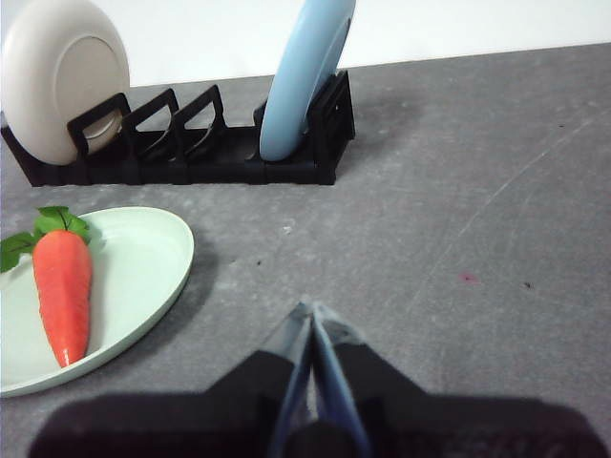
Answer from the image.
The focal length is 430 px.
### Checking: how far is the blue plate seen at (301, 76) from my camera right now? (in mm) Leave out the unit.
357

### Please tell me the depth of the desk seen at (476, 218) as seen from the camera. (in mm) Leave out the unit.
346

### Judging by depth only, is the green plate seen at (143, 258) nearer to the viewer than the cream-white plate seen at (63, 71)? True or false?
true

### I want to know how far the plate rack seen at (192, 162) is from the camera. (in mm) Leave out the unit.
484

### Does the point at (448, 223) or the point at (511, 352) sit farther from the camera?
point at (448, 223)

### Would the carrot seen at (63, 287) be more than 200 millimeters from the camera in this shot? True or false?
true

